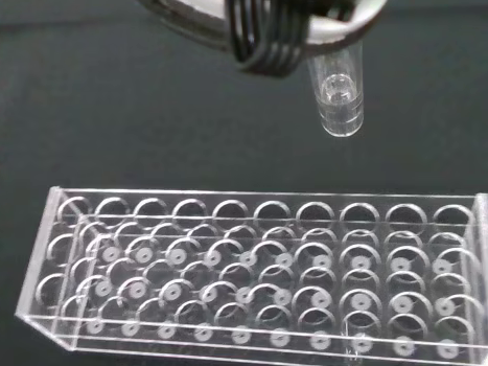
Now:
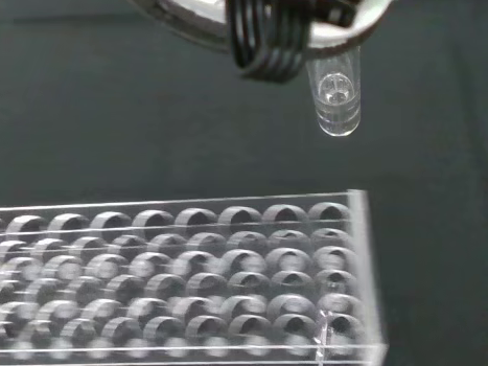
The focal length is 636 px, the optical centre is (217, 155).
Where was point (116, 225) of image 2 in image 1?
[224, 214]
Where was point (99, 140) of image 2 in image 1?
[208, 133]
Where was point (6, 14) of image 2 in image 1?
[121, 10]
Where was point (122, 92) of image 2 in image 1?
[231, 88]
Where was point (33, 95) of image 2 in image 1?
[146, 87]
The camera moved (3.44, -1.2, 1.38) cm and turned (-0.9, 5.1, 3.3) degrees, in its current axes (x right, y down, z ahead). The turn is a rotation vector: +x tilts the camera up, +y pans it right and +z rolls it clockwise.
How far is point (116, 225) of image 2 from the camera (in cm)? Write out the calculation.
Match in image 1: (224, 214)
Lens distortion: small
Corrected for the turn = (224, 214) rotated by (0.9, -5.1, -3.3) degrees = (170, 205)
Parallax in x = 170 - 116 = 54 px
Pixels from centre = 170 - 217 = -47 px
Depth = (focal length * move right - pixels from centre * move ahead) / parallax = (636 * 3.44 - (-47) * 1.38) / 54 = (2187.84 - (-64.86)) / 54 = 2252.7 / 54 = 41.7 cm
